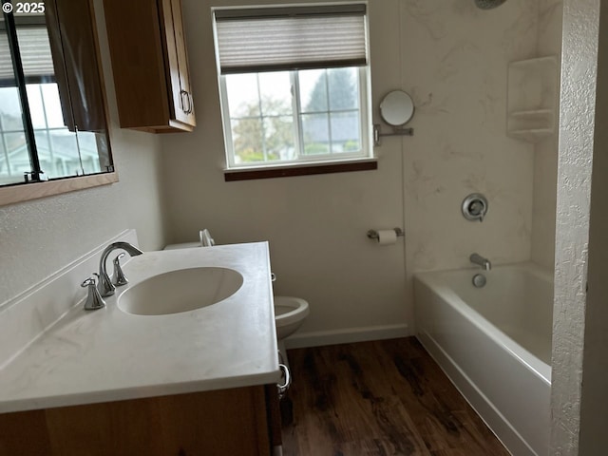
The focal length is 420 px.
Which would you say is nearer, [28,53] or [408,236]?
[28,53]

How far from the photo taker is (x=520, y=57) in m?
2.48

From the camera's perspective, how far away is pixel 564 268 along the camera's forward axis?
105cm

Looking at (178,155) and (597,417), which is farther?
(178,155)

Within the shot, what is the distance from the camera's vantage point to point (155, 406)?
0.77m

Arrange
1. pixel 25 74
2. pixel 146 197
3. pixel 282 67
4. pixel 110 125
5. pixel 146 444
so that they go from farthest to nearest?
pixel 282 67, pixel 146 197, pixel 110 125, pixel 25 74, pixel 146 444

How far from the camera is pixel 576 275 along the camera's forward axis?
101 cm

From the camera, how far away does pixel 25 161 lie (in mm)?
990

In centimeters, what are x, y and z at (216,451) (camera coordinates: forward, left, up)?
(80, 17, -42)

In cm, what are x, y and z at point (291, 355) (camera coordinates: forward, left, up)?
(257, 8, -77)

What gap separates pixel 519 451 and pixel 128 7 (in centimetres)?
225

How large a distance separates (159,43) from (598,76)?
1441mm

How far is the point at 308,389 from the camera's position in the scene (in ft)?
7.29

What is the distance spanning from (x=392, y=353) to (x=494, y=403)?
0.77 metres

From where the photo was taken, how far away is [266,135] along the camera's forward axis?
8.46ft

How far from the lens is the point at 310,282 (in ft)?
8.58

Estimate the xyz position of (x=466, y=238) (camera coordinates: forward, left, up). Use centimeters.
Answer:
(266, -102, -7)

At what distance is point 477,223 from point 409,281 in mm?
553

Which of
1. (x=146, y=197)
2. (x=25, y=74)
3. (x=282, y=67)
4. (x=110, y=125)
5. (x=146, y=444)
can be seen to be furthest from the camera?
(x=282, y=67)

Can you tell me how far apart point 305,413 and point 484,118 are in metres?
1.94

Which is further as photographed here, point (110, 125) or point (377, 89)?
point (377, 89)

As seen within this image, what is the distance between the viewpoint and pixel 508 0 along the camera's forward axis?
7.95 ft

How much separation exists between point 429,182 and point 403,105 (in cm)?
49
